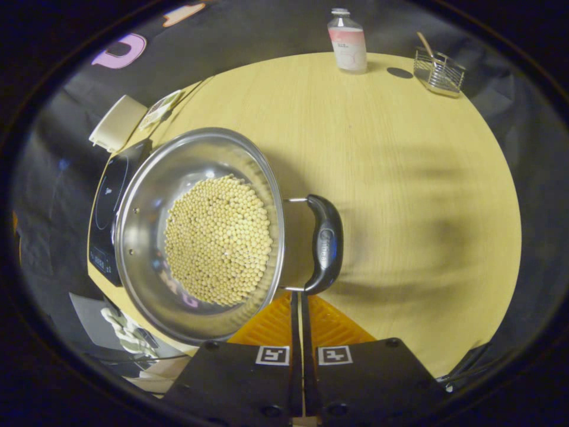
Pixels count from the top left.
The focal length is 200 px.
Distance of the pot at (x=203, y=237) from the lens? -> 23.0 centimetres
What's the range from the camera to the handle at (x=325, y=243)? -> 12.6 centimetres
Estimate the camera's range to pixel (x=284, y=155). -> 23.7 centimetres
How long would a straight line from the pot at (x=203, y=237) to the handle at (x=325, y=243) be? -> 17.0 centimetres
